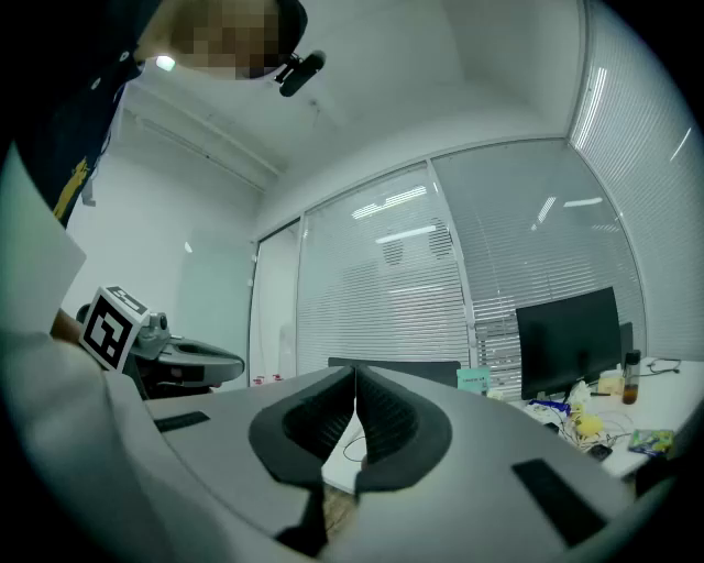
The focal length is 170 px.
Let me know the depth of the spot at (502, 260). [centimetres] 71.5
Let me know the depth of the spot at (366, 138). [centimetres] 155.9
Let me know the depth of the spot at (479, 208). [centimetres] 82.9
Let me know the depth of the spot at (449, 140). [centimetres] 101.6
